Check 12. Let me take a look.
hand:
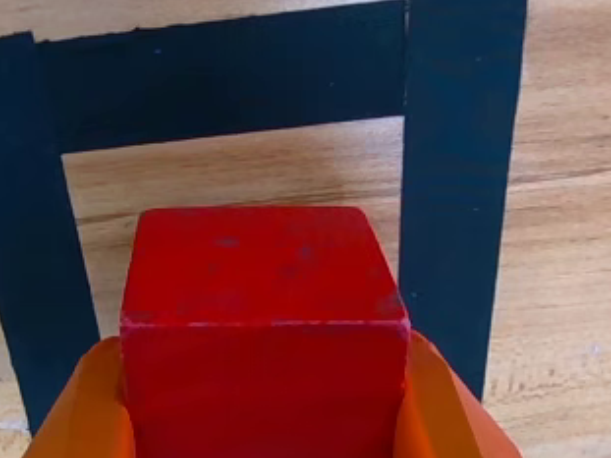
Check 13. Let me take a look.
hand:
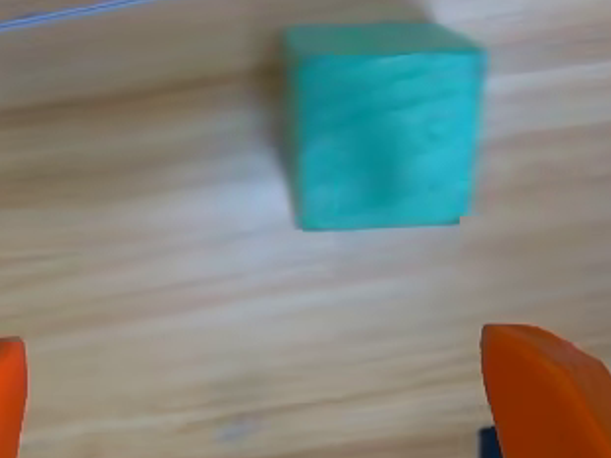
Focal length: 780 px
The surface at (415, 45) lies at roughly 0.180 m from the camera.
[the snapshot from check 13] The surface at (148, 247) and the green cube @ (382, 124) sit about 0.083 m from each other.
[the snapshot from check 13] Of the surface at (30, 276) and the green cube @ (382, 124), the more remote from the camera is the surface at (30, 276).
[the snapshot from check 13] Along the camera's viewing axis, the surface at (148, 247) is 0.224 m out.
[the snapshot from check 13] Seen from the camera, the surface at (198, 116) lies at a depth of 0.212 m.
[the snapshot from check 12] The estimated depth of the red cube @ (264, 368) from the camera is 0.109 m.
